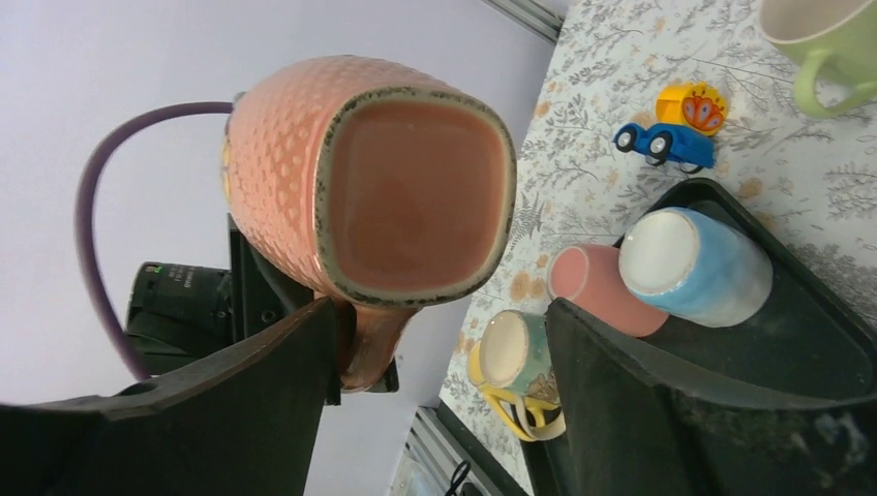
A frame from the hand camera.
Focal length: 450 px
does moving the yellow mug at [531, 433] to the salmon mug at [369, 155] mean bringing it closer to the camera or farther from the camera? closer
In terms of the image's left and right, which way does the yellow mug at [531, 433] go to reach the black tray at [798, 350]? right
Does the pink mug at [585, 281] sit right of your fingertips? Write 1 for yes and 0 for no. 1
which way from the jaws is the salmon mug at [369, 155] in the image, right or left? left
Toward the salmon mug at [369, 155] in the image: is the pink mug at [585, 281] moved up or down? up
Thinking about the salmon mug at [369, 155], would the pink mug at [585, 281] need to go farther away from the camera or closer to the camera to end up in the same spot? closer
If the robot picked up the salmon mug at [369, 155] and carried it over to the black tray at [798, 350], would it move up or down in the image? down
